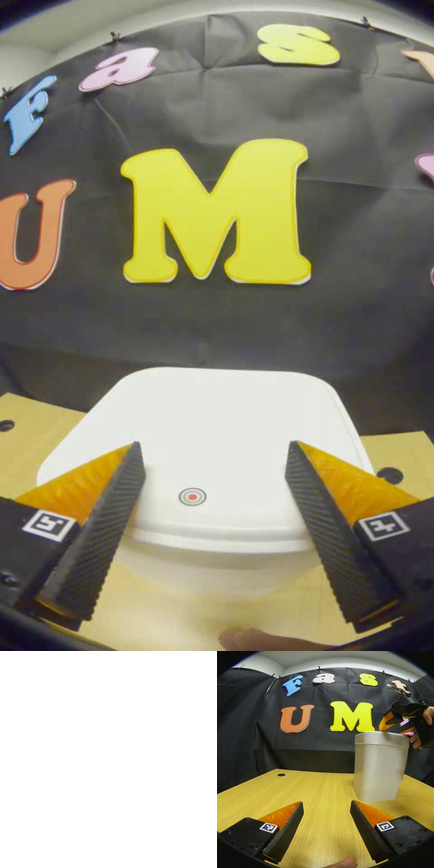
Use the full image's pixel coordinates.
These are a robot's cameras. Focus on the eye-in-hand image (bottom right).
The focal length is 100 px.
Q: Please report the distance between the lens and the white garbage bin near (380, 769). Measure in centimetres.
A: 28.9 cm
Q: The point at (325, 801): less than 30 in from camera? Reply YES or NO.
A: YES
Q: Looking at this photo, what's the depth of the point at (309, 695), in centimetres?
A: 70.6 cm
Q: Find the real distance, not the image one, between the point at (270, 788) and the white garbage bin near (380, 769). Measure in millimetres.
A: 463 mm
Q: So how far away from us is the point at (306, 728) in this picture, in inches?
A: 28.2 in
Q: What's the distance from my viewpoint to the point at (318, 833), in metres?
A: 0.175 m
